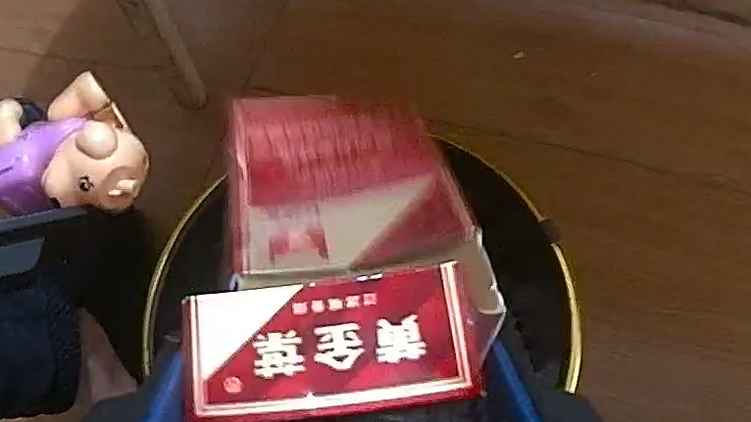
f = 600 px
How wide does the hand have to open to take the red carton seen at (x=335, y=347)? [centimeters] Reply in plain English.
The width across the red carton seen at (x=335, y=347) works out to 2.6 centimeters.
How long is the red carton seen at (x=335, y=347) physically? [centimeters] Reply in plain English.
The actual length of the red carton seen at (x=335, y=347) is close to 5.4 centimeters.
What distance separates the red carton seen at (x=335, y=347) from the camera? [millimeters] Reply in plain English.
The red carton seen at (x=335, y=347) lies at roughly 109 millimeters from the camera.
